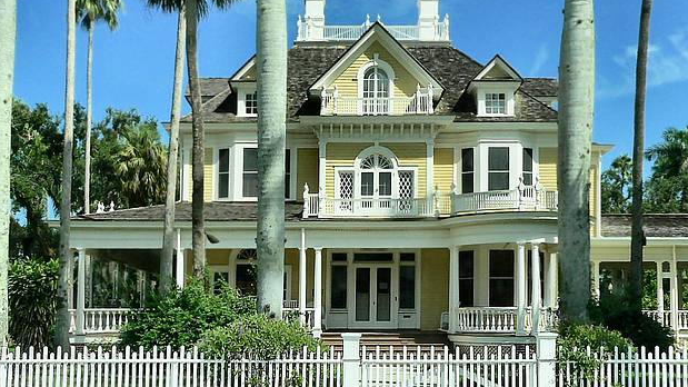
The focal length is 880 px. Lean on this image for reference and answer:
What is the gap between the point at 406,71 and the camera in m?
29.0

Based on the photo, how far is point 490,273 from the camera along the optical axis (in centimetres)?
2829

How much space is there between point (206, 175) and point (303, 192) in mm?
3755

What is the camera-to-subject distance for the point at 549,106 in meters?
31.8

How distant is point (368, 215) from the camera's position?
91.7 feet

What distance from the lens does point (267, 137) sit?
664 inches

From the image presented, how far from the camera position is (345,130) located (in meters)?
28.9

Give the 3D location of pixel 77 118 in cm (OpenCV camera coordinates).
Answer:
(-1594, -449, 5290)

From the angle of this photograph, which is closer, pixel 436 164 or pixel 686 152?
pixel 436 164

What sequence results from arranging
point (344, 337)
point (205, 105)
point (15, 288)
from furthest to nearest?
point (205, 105) → point (15, 288) → point (344, 337)

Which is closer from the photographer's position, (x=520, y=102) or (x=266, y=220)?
(x=266, y=220)

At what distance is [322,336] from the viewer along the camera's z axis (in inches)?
1079

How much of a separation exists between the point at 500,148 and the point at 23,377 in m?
17.9

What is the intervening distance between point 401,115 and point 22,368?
52.6 feet

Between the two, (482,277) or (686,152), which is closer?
(482,277)

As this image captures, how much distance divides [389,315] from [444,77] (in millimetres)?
8775

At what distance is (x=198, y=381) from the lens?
50.2 feet

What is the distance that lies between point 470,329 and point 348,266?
5.25 meters

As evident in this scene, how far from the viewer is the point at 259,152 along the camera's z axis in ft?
55.5

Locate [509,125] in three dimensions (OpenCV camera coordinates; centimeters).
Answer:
(538, -222, 2842)

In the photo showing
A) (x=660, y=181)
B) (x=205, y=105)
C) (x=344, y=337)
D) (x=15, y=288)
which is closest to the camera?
(x=344, y=337)

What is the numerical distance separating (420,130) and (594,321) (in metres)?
13.8

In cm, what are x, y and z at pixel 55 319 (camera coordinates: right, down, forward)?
(-861, 376, 2644)
